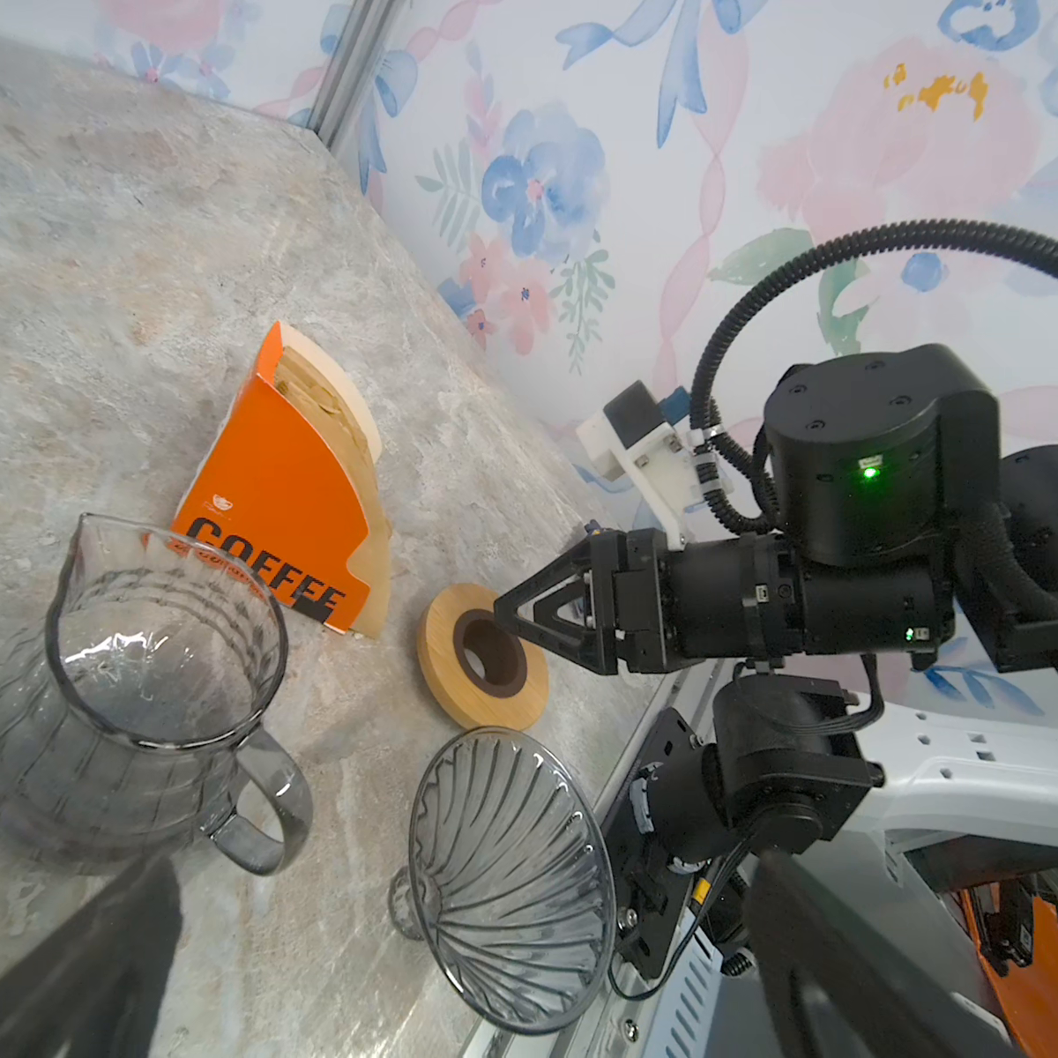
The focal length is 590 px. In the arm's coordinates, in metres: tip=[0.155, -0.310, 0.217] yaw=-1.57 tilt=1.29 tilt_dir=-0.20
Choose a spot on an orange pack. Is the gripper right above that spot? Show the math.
Orange pack: pixel (279, 495)
Spot straight below the gripper: (144, 1037)
Offset right in the image ≈ -0.021 m (measured in the arm's xy plane; from this camera angle, the point appears right of the landing spot)
Offset up in the image ≈ 0.197 m
Image right, in the arm's axes = (cos(yaw), sin(yaw)) = (cos(-1.57), sin(-1.57)) = (0.001, -1.000)
Image up, in the arm's axes = (-sin(yaw), cos(yaw)) = (1.000, 0.001)
Move = offset right · image right + offset up · image up = -0.021 · (0.001, -1.000) + 0.197 · (1.000, 0.001) = (0.197, 0.021) m
Goal = tip + move = (0.155, -0.310) + (0.197, 0.021) = (0.352, -0.289) m
Length of the move = √(0.197² + 0.021²) = 0.198 m
Lined up (within 0.02 m)? 0.198 ≥ 0.02, so no
